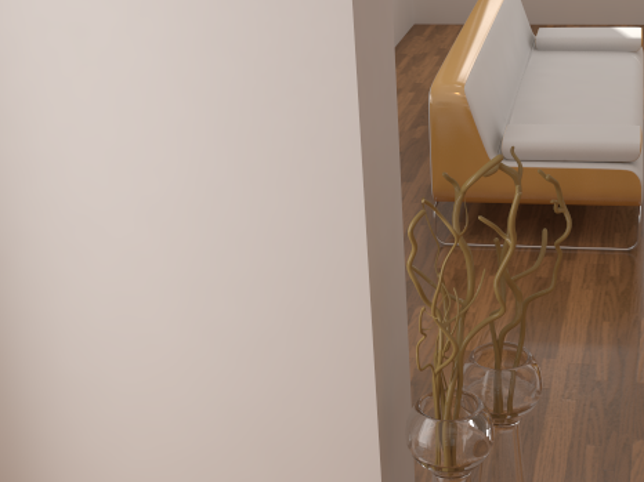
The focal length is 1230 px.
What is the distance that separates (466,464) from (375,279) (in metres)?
0.46

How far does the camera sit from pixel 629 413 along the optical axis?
3642mm

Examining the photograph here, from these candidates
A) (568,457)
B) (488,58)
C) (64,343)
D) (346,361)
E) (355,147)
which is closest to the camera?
(355,147)

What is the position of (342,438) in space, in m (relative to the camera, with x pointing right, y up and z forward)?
(0.05, -0.45, 2.78)

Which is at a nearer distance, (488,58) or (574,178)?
(574,178)

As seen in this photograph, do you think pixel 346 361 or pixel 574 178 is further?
pixel 574 178

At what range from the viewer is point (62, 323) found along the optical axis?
2860mm

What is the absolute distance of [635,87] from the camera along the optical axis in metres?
5.55

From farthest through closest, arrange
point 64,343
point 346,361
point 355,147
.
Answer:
point 64,343
point 346,361
point 355,147

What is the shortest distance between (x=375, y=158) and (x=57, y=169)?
69 centimetres

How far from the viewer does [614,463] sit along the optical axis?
341 centimetres

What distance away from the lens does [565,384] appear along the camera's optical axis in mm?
3831

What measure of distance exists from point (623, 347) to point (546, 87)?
6.17 ft

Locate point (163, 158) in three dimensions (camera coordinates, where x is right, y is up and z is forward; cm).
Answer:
(-33, 17, 262)

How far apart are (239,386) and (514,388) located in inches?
25.2

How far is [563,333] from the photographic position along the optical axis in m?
4.15

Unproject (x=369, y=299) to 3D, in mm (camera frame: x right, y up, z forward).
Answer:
(103, -125, 2622)

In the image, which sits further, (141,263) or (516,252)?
(516,252)

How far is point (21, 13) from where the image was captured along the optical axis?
8.44 ft

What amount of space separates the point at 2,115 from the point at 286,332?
30.2 inches

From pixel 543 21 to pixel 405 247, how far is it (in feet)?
12.6

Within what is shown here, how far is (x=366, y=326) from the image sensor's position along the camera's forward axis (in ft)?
8.70

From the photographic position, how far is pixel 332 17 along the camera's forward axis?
7.87ft
